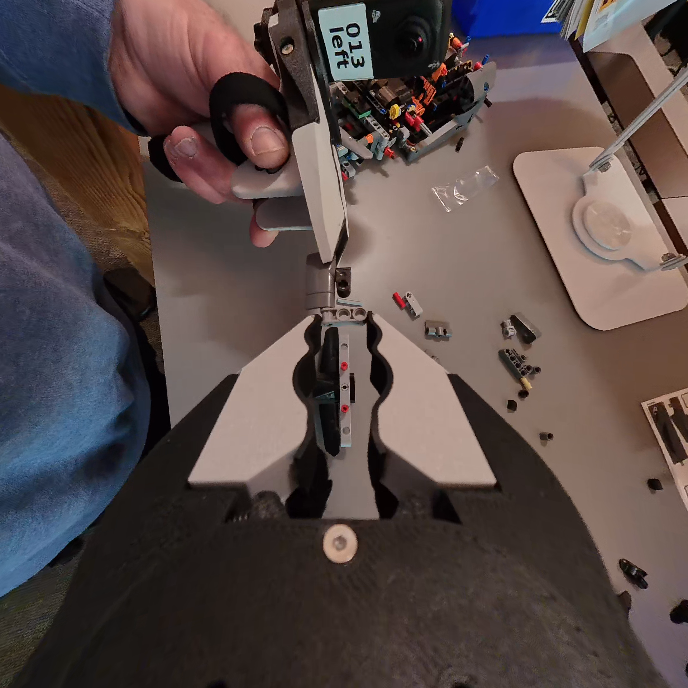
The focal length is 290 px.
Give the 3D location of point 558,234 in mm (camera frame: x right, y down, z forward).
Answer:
(241, -123, 324)

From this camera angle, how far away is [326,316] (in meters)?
0.144

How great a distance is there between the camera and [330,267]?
0.149 m

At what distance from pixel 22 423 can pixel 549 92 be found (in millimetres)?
637

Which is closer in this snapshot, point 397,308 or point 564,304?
point 397,308

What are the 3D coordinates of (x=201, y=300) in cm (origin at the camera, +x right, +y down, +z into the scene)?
(-11.7, -3.5, 23.7)

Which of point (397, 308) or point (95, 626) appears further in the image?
point (397, 308)

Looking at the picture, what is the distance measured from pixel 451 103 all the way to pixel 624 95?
1.044 feet

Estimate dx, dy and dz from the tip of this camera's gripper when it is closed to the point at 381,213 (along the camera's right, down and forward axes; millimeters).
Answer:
(37, -117, 139)

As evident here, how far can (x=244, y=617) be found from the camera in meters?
0.041

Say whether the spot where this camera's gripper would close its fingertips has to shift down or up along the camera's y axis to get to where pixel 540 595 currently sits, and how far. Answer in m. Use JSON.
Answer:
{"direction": "down", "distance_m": 0.053}

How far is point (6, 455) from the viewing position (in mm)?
157

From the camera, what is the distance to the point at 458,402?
0.083 meters

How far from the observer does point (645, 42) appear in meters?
0.466

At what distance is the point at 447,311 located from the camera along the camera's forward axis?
0.277 m

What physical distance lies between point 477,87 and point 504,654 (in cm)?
41.9

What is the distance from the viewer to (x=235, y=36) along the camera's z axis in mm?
150

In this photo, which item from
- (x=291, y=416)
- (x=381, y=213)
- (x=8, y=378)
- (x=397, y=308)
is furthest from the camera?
(x=381, y=213)

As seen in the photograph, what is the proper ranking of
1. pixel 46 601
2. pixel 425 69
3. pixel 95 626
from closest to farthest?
pixel 95 626, pixel 425 69, pixel 46 601

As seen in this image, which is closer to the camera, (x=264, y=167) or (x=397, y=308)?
(x=264, y=167)

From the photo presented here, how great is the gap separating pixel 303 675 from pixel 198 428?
0.054 meters

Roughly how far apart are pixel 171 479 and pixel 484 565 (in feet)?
0.206

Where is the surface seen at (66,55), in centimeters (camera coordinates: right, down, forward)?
(-15.4, -16.0, 16.1)

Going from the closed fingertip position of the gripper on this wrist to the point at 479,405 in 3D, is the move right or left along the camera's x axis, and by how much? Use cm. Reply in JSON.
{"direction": "right", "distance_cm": 3.8}

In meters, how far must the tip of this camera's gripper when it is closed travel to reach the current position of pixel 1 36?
0.237

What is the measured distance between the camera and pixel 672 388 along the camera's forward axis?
0.303 meters

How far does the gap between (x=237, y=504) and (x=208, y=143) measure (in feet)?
0.664
